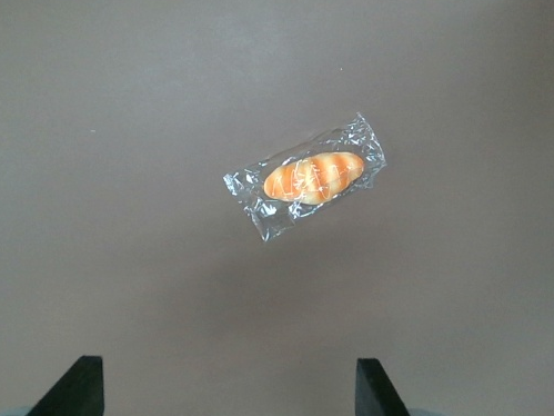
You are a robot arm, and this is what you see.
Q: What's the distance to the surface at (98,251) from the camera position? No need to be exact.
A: 0.58 m.
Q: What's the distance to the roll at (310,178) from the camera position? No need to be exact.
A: 0.56 m.
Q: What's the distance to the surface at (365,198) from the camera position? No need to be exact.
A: 0.59 m.
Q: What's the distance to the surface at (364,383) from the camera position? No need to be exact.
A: 0.14 m.
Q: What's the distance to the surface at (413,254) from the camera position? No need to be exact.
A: 0.61 m.
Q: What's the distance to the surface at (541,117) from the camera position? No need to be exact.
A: 0.59 m.
